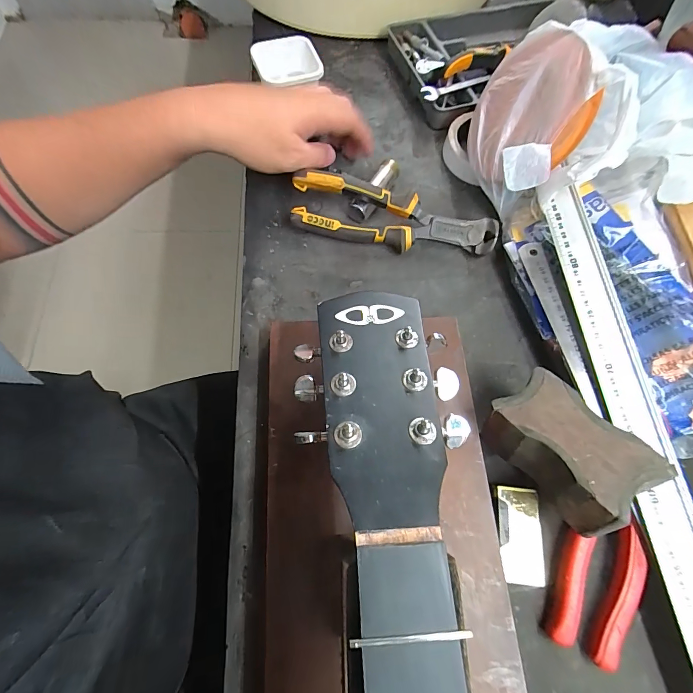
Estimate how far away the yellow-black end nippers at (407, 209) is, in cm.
36.4
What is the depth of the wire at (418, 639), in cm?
15.4
